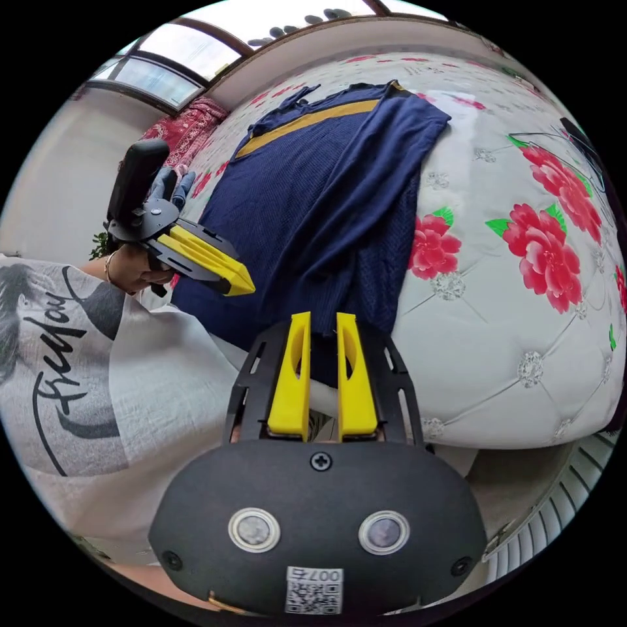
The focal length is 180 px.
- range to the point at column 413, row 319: 14.7 centimeters
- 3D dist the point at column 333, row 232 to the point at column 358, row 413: 17.8 centimeters
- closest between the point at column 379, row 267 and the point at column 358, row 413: the point at column 358, row 413
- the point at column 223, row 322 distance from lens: 26.1 centimeters
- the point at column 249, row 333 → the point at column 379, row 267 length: 17.6 centimeters
